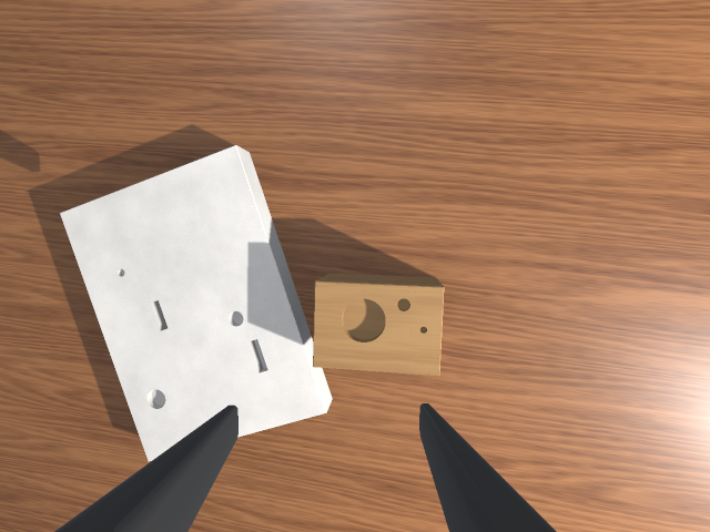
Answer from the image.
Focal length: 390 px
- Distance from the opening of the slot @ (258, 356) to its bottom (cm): 1.0 centimeters
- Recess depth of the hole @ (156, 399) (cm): 0.6 centimeters
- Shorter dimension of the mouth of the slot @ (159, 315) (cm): 0.6 centimeters
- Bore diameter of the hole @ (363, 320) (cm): 2.7 centimeters
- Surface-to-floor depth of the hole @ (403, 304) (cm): 0.5 centimeters
